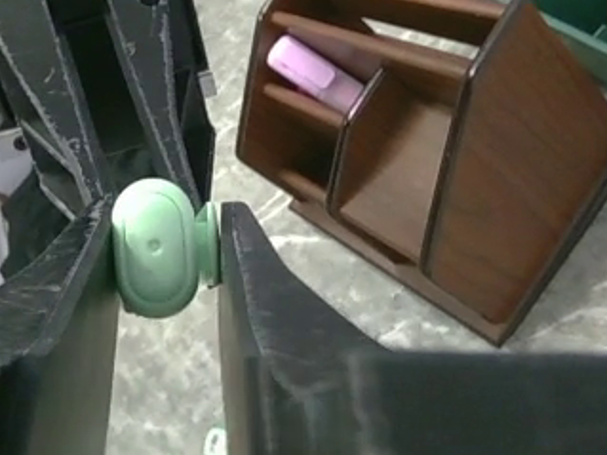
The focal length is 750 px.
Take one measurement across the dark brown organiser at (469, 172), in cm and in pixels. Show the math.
Actual size ≈ 23.0 cm
Opposite edges: (263, 9), (589, 224)
Apparent size = √((589 − 263)² + (224 − 9)²) = 391 px
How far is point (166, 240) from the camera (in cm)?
13.0
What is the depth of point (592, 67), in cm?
40.5
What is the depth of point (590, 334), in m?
0.38
